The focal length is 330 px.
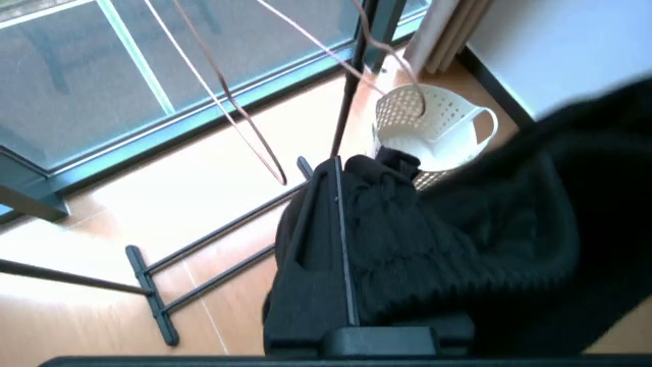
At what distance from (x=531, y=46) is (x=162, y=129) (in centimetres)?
155.5

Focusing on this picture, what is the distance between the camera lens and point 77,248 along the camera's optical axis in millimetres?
1196

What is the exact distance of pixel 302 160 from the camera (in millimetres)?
1380

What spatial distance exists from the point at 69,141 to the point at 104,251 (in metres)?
0.41

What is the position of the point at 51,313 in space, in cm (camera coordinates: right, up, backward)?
(-92.1, -45.2, -111.8)

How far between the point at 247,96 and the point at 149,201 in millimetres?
577

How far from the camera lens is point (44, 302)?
1.13m

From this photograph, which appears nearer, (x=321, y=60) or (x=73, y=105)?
(x=73, y=105)

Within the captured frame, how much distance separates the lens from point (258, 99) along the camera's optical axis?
142.0cm

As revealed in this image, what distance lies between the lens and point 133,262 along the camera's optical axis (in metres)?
1.17

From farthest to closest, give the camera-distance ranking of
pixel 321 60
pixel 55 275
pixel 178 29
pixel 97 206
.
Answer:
pixel 321 60 > pixel 97 206 > pixel 178 29 > pixel 55 275

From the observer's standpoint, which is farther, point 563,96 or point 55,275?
point 563,96

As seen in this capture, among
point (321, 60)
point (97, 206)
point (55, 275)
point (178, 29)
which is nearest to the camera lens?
point (55, 275)

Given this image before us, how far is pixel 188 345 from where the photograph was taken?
112.3 centimetres

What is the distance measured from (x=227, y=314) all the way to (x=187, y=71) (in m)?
0.88

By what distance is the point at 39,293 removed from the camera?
113.6cm

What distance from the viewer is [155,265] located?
3.892ft

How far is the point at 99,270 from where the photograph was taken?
1177mm

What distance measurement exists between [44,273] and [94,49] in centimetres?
63.6

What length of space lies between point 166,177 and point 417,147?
1.06m

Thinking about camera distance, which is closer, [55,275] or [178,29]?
[55,275]

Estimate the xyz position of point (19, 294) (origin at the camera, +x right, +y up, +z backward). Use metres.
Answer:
(-1.036, -0.390, -1.129)

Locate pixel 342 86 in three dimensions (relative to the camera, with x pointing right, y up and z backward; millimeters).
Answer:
(97, 450, -1576)
